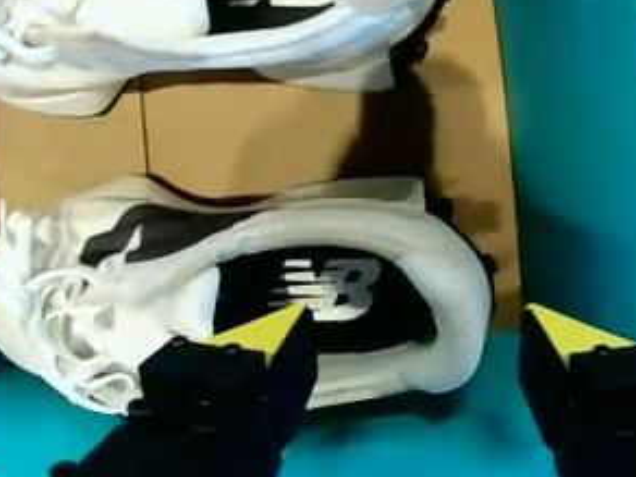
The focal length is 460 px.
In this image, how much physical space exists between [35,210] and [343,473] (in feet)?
0.80

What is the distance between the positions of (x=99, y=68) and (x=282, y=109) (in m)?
0.10

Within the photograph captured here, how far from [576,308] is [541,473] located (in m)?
0.08

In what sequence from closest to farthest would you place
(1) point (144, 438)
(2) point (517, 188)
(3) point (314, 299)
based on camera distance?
(1) point (144, 438) → (3) point (314, 299) → (2) point (517, 188)

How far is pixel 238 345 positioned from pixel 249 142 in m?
0.17

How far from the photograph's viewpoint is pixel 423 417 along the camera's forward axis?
7.68 inches

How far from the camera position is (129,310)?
0.16 m

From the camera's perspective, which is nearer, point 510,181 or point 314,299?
point 314,299

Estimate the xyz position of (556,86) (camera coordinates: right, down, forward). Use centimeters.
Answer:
(10.1, -6.4, 16.9)

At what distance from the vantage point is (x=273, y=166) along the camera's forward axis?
0.25m

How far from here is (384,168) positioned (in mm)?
245

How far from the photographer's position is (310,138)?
0.24 meters

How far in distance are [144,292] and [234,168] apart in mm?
111

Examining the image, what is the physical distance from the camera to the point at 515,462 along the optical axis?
149 mm

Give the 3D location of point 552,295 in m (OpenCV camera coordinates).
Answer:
(0.117, 0.033, 0.212)

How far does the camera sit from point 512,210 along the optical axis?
24.5 centimetres

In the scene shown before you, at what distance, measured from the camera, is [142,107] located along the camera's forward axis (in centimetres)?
24.9

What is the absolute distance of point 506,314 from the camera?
0.26 meters

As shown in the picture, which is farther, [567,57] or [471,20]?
[471,20]

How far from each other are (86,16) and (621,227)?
22.3 centimetres

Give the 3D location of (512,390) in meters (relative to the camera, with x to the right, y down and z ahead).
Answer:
(0.087, 0.076, 0.197)

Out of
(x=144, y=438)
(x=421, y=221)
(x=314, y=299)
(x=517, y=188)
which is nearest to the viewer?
(x=144, y=438)

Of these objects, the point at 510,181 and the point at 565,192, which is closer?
the point at 565,192
